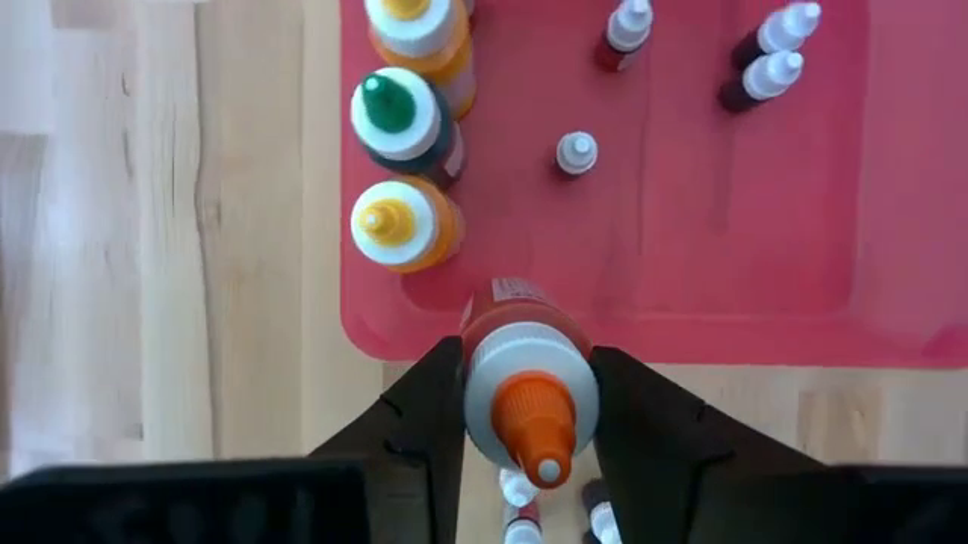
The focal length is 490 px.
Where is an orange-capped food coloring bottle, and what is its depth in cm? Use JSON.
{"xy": [404, 218], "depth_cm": 15.2}
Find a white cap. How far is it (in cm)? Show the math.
Position in the image: (772, 74)
Edge pixels: (758, 58), (787, 87)
Apparent size = sqrt((787 - 758)^2 + (87 - 58)^2) = 41 px
True size ≈ 1.7 cm
Distance from the camera = focal length * true size / apparent size = 490 * 1.7 / 41 = 20.3 cm
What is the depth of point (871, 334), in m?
0.251
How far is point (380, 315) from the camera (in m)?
0.257
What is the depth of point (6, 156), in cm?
25.7
